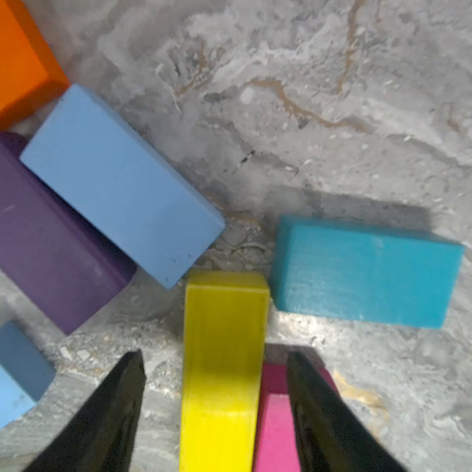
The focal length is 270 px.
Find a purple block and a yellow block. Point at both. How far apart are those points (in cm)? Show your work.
Purple block: pixel (63, 263), depth ~ 8.8 cm
Yellow block: pixel (227, 299), depth ~ 9.1 cm
Difference in the image plane ~ 5.4 cm
Depth difference = 9.1 - 8.8 = 0.3 cm
Distance = sqrt(difference in the image plane**2 + depth difference**2) = sqrt(5.4**2 + 0.3**2) = 5.4 cm
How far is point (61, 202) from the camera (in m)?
0.09
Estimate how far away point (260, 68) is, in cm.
9.2
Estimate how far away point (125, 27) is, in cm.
8.9
